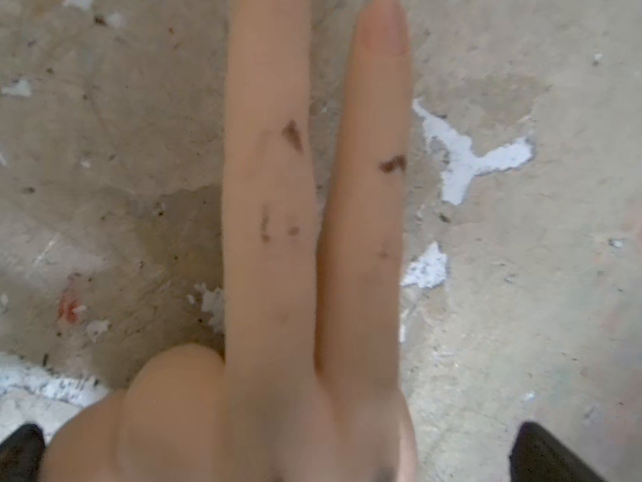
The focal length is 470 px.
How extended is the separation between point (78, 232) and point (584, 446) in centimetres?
21.4

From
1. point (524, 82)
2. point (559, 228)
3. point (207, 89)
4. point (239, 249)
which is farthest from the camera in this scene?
point (559, 228)

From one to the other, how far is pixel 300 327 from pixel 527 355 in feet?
0.407

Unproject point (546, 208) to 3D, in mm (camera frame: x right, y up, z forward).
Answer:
(72, 11, 157)

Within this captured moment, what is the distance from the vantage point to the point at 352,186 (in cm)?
9.1

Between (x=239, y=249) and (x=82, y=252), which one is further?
(x=82, y=252)

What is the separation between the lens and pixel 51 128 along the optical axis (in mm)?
92

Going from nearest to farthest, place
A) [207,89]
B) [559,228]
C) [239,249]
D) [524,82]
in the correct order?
1. [239,249]
2. [207,89]
3. [524,82]
4. [559,228]

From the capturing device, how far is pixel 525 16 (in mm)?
128

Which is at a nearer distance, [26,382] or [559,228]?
[26,382]

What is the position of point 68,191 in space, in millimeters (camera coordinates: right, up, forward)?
(-55, 10, 98)

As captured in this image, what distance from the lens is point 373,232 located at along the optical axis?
0.091m

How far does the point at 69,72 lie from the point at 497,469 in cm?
19.5

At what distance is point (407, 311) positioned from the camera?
14.9 centimetres

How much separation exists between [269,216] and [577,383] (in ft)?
0.555

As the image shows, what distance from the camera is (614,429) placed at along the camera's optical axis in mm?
220

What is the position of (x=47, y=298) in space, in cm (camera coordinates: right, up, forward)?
(-6.3, -1.2, 10.5)

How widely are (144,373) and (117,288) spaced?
0.021 m

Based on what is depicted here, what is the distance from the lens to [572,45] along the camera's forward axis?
13.8 centimetres

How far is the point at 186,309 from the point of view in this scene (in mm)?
120

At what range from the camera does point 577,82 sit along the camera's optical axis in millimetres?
144

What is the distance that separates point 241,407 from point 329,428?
1.7cm

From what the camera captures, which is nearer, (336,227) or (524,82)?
(336,227)
